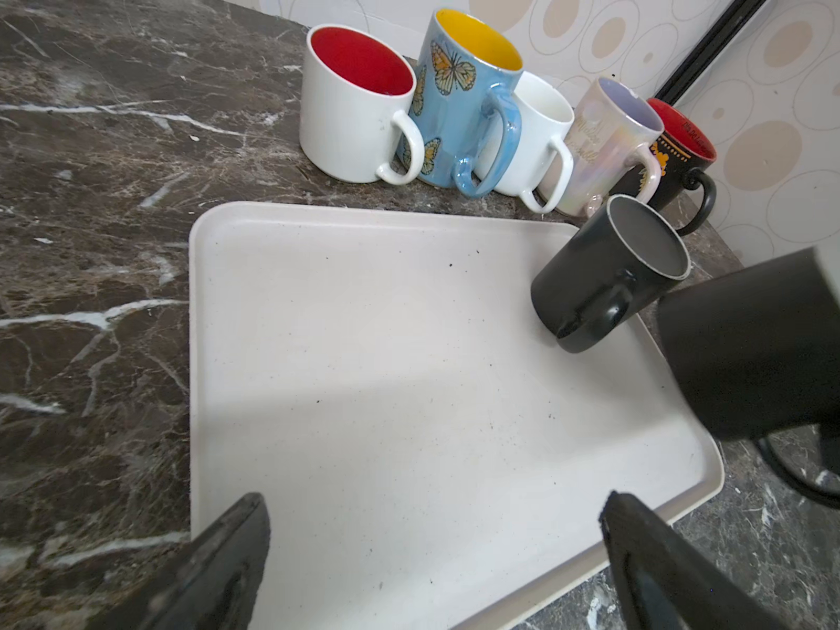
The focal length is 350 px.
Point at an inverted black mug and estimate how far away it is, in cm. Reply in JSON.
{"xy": [609, 279], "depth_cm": 26.3}
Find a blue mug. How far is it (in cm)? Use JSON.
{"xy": [462, 104], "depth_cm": 29.0}
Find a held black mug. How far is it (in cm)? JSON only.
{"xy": [774, 337], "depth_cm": 16.4}
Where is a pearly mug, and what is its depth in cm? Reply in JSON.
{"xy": [609, 147], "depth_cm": 36.0}
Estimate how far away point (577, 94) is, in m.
0.669
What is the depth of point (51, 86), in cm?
24.7
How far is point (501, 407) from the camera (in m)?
0.256
